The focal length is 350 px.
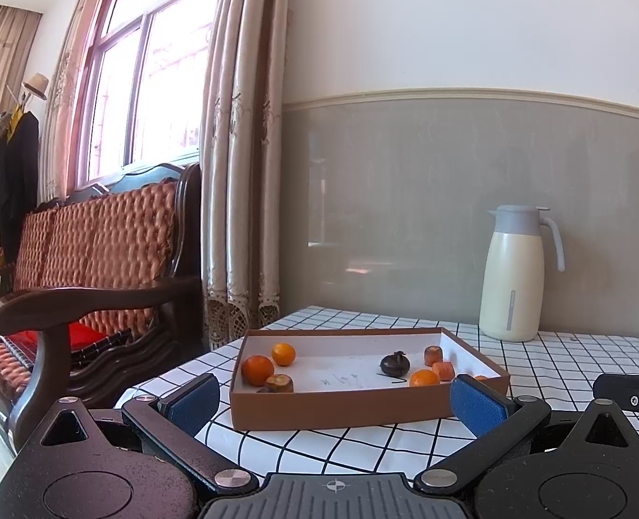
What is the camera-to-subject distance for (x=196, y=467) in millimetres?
60

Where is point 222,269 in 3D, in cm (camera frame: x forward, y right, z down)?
(87.5, -24.7, 2.3)

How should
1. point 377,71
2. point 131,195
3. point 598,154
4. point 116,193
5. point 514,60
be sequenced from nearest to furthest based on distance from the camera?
1. point 598,154
2. point 514,60
3. point 377,71
4. point 131,195
5. point 116,193

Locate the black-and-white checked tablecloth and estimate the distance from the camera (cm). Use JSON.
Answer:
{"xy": [571, 357], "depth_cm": 51.6}

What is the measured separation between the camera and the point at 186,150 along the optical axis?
126.4cm

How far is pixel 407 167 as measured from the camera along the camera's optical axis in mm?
823

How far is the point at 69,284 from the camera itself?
3.795ft

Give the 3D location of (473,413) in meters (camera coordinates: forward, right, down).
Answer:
(0.108, 0.055, 0.054)

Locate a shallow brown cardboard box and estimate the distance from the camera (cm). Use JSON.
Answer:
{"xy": [336, 410], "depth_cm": 34.7}

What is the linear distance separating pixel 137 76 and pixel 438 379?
1.780 meters

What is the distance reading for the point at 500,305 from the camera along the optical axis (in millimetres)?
628

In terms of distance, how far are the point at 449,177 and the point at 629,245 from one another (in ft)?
1.599

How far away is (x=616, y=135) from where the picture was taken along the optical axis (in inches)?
23.11

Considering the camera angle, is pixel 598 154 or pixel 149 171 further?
pixel 149 171

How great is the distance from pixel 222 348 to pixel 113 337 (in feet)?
1.585

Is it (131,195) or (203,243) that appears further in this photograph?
(131,195)

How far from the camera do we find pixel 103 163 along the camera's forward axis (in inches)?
68.03

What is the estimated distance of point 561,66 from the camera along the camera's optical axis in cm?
63.3

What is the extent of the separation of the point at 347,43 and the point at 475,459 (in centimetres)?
104.3
